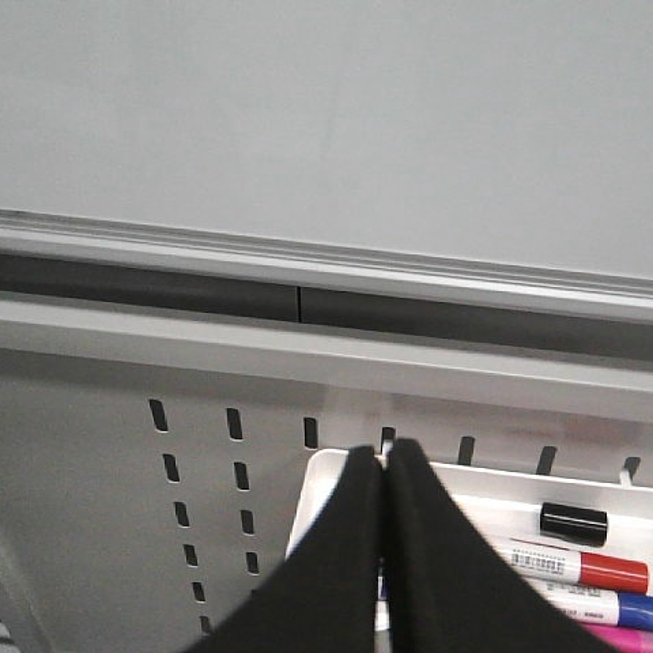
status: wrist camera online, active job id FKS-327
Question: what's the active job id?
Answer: FKS-327

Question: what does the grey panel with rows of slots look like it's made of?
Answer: painted metal

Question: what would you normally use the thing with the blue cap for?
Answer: it's normally used for writing or drawing.

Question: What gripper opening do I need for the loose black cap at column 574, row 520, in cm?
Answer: Roughly 1.7 cm

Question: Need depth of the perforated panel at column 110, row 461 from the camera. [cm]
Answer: Roughly 38.1 cm

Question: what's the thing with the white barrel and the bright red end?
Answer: a marker pen

